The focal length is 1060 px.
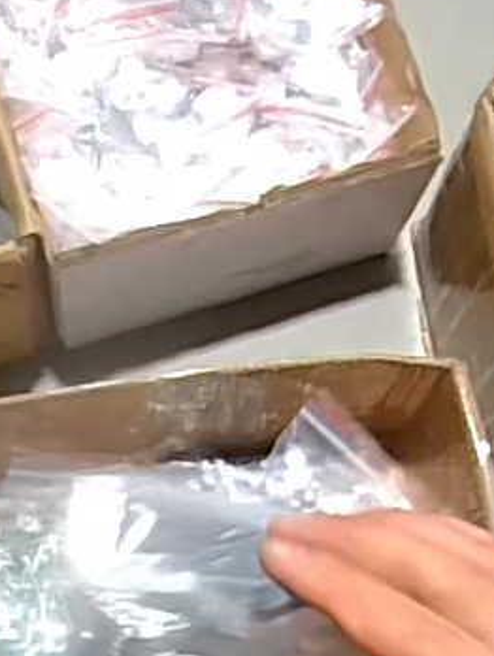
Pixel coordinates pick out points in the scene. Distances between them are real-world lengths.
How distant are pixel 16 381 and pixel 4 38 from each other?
174 mm

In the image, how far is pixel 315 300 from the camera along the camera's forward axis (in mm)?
611

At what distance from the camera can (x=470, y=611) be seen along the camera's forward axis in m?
0.297

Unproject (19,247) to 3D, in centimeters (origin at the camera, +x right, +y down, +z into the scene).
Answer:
(-9.9, -3.5, 45.8)

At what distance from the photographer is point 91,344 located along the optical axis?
56.6cm

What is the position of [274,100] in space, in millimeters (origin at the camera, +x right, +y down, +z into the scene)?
(12, -113, 550)

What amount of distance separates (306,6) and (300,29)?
11 mm

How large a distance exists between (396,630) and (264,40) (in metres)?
0.352

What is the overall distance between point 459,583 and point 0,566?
0.756 ft

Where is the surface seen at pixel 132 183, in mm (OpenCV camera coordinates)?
(-56, -69, 521)

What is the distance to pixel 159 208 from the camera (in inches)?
20.17

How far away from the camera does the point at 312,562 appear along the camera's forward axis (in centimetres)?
29.7

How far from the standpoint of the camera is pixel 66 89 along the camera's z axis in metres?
0.533

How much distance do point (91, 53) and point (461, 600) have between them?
35.1cm

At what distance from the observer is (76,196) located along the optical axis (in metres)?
0.502

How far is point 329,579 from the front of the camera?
293 mm

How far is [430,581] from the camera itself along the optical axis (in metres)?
0.303
